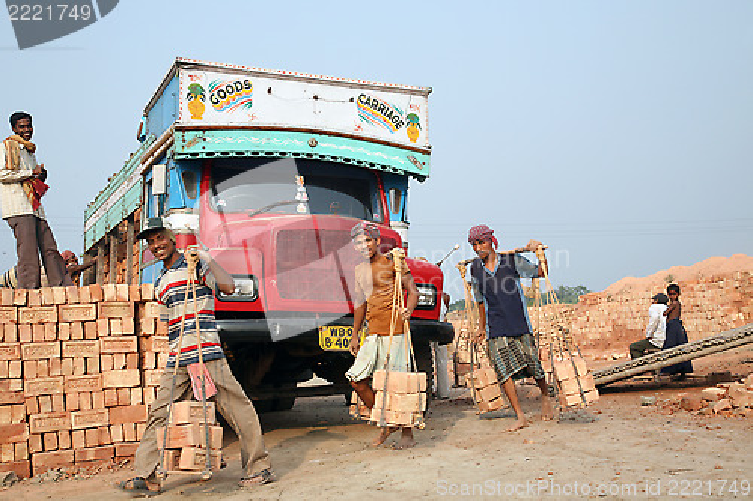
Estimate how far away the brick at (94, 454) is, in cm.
538.7
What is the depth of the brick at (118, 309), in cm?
561.3
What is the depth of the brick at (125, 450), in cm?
550.4
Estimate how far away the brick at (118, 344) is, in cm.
555.9
